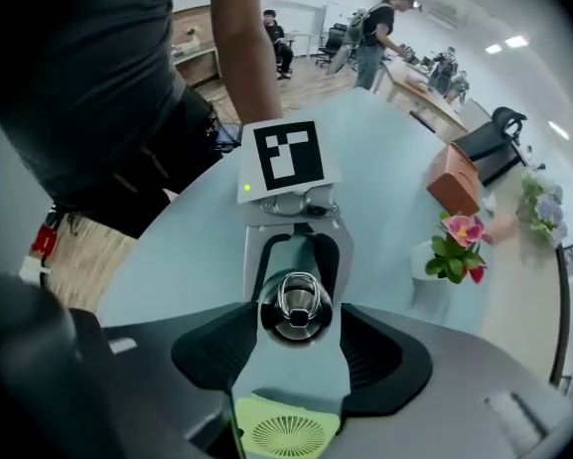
Query: Which object lies further away from the lens, the lid at [294, 302] or point [197, 256]?
A. point [197, 256] B. the lid at [294, 302]
Result: A
Query: Which object lies further away from the lens, point [384, 143] or point [224, 204]?
A. point [384, 143] B. point [224, 204]
Result: A
Query: Which object lies further away from the lens, point [378, 252] or point [307, 214]?
A. point [378, 252] B. point [307, 214]
Result: A
Query: Which object lies further away from the lens, point [230, 192] or point [250, 144]?
A. point [250, 144] B. point [230, 192]
Result: B
Query: How much distance lies between the lid at [294, 302] and point [384, 143], point to point?
A. 0.490 m B. 1.942 m C. 0.976 m
Result: A
